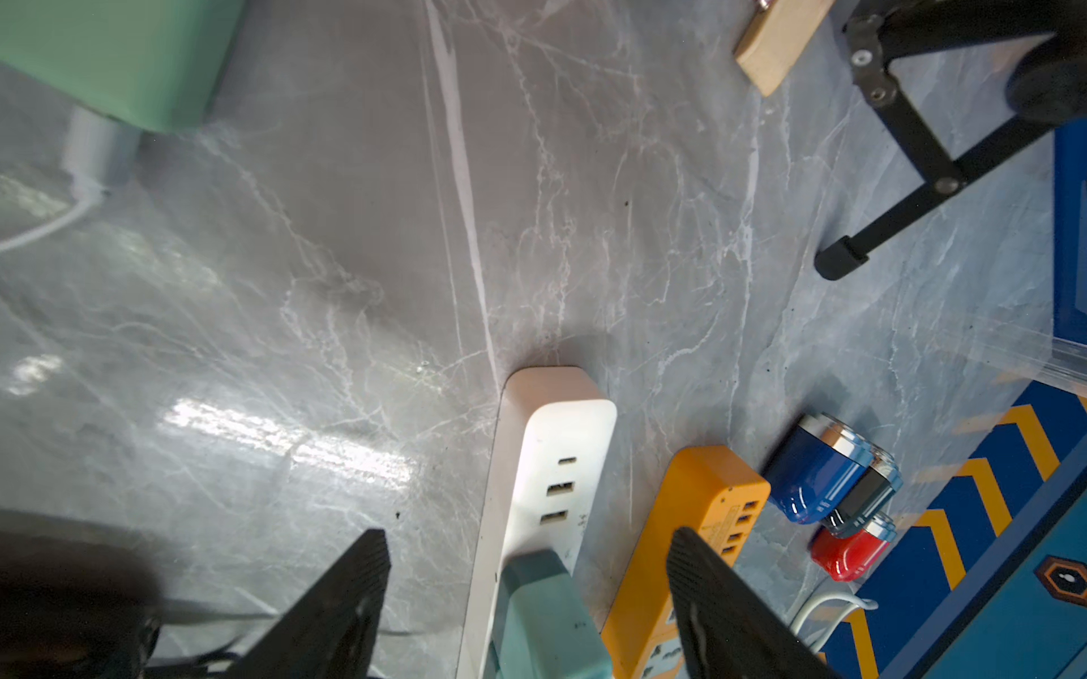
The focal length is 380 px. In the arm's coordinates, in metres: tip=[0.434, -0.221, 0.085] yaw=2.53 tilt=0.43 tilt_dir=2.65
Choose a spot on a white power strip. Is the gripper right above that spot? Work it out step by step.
White power strip: pixel (556, 416)
Where the gripper would land: (461, 403)
Offset right in the image ≈ 0.028 m
Offset up in the image ≈ 0.004 m
Image right, in the arm's axes = (cos(yaw), sin(yaw)) = (cos(2.53), sin(2.53)) = (-0.819, 0.574)
Image up, in the arm's axes = (-sin(yaw), cos(yaw)) = (-0.574, -0.819)
Move = offset right * image right + offset up * image up = 0.028 * (-0.819, 0.574) + 0.004 * (-0.574, -0.819) = (-0.025, 0.013) m
Target = tip + move = (0.434, -0.221) + (-0.025, 0.013) = (0.409, -0.208) m
Distance to move = sqrt((-0.025)^2 + 0.013^2) = 0.028 m
Lined up (within 0.02 m)? 0.028 >= 0.02, so no
